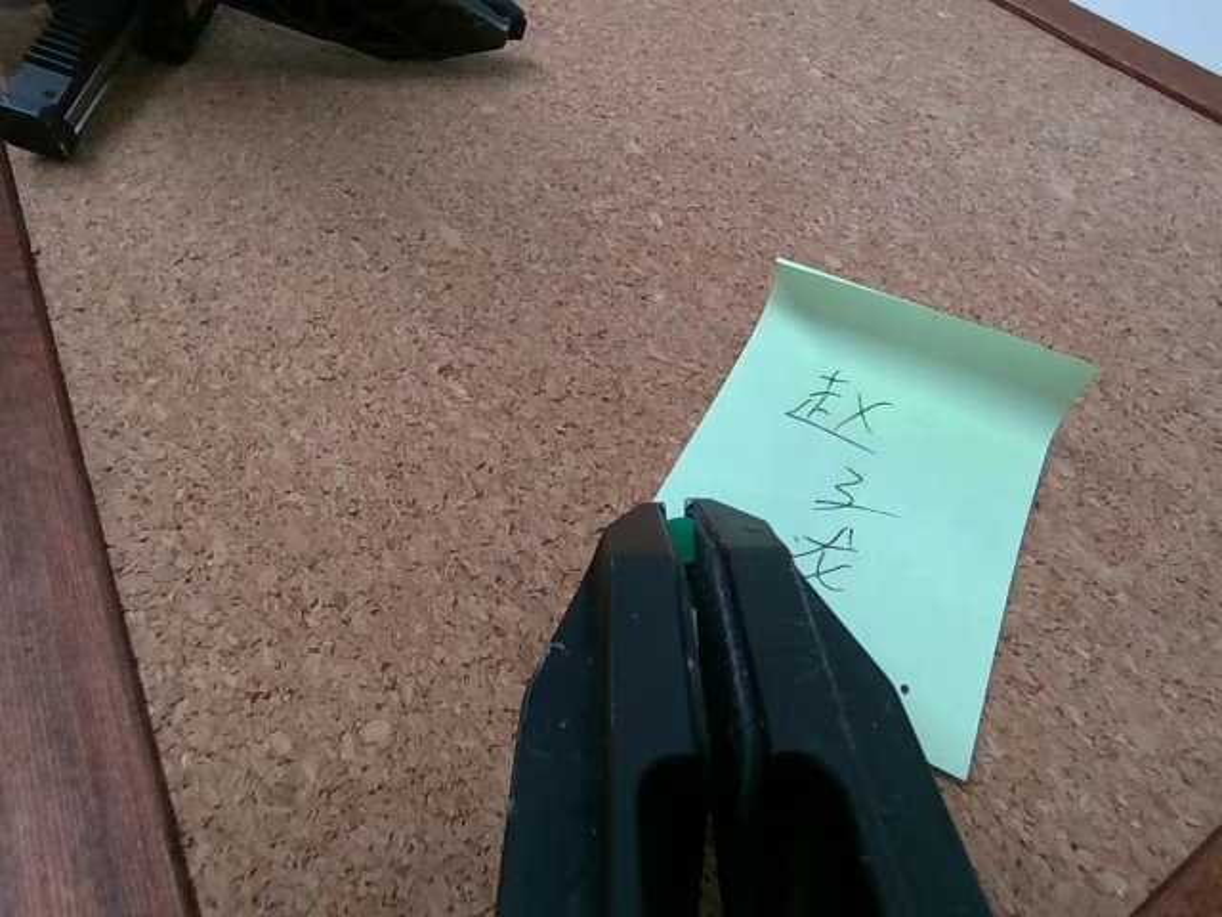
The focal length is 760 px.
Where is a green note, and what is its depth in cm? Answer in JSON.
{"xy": [881, 425], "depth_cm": 12.5}
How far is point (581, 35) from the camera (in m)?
0.20
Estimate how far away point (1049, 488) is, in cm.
12.0
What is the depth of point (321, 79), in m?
0.18
